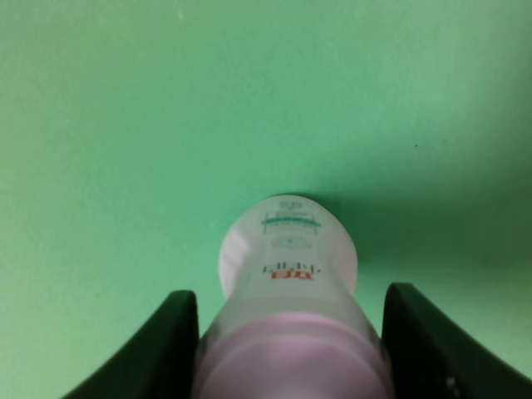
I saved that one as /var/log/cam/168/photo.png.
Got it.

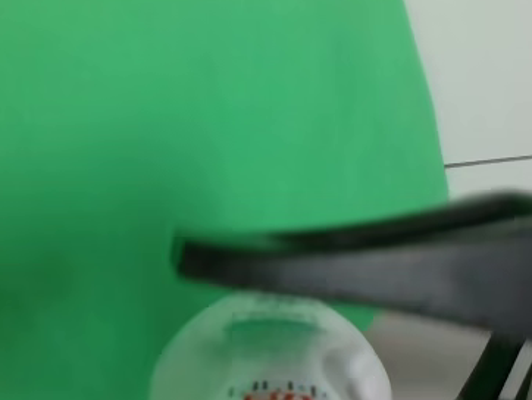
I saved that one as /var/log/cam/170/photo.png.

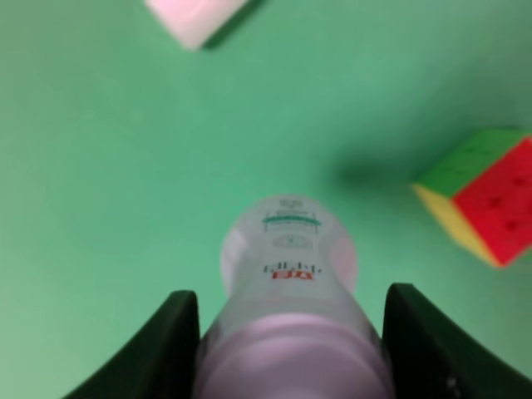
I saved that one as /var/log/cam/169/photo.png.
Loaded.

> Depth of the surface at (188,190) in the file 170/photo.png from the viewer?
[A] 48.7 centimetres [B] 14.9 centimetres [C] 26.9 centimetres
A
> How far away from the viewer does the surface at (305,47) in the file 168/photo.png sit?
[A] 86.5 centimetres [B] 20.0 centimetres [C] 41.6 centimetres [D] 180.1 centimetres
B
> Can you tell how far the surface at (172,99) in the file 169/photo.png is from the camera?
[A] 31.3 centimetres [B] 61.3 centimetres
A
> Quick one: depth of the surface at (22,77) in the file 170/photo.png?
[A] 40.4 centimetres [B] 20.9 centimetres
A
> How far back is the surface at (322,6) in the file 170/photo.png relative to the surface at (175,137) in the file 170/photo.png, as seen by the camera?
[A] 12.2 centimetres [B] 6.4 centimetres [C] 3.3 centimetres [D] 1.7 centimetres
A
